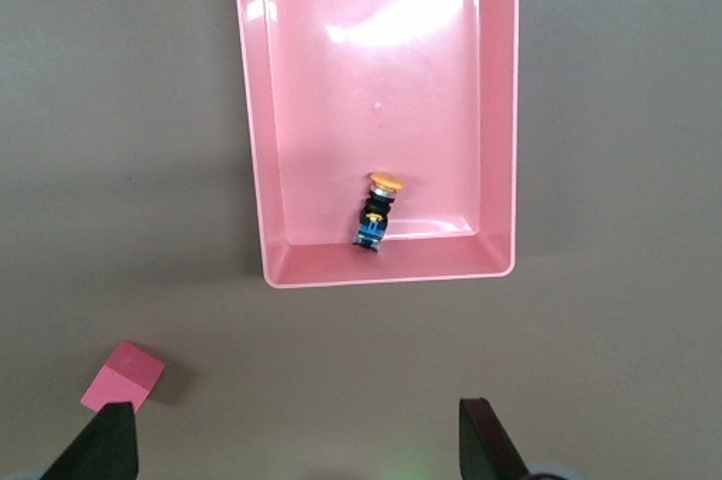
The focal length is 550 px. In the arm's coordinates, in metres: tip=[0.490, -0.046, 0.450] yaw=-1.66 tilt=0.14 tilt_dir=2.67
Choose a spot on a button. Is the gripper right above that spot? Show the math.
Button: at (377, 215)
Where the gripper would land: (341, 162)
Gap right in the image: about 0.039 m
Gap up in the image: about -0.050 m
Image right, in the arm's axes = (cos(yaw), sin(yaw)) = (cos(-1.66), sin(-1.66)) = (-0.089, -0.996)
Image up, in the arm's axes = (-sin(yaw), cos(yaw)) = (0.996, -0.089)
Move = gap right * image right + gap up * image up = 0.039 * (-0.089, -0.996) + (-0.050) * (0.996, -0.089) = (-0.053, -0.034) m
New position = tip + move = (0.490, -0.046) + (-0.053, -0.034) = (0.437, -0.080) m
Length of the move = sqrt((-0.053)^2 + (-0.034)^2) = 0.063 m
Lined up (within 0.02 m)? 0.063 >= 0.02, so no
